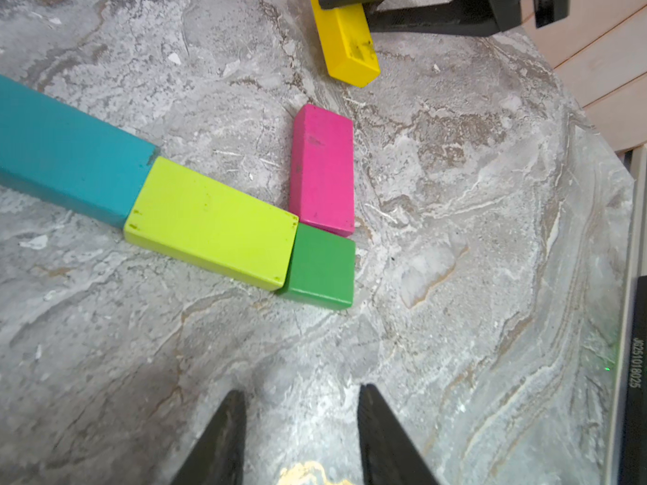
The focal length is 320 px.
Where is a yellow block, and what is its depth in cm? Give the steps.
Location: (347, 49)
Edge pixels: (317, 28), (365, 16)
Size in pixels = sqrt((365 - 317)**2 + (28 - 16)**2) = 49 px
Physical size ~ 2.7 cm
Distance from the camera = focal length * physical size / size in pixels = 320 * 2.7 / 49 = 17.6 cm
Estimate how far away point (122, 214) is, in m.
0.105
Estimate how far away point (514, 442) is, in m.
0.169
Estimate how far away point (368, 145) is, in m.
0.186
